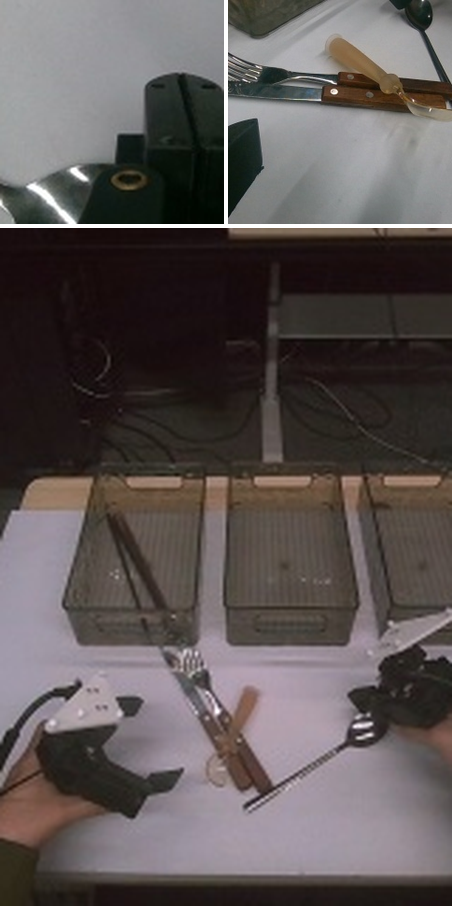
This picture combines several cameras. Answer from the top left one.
Along the viewing direction, how far away is the point at <208, 206>? A rough figure will do.
3 in
Give me the depth of the point at <0, 6>. A rough figure will do.
5 in
Need depth of the point at <134, 121> from the camera. A rough figure will do.
5 in
Depth reading at the point at <89, 121>? A rough figure will do.
5 in
How far does the point at <200, 198> lie from the point of view of this shot? A rough figure will do.
3 in
Between the point at <0, 6> and the point at <138, 180>, what's the distance? A rough figure will do.
3 in
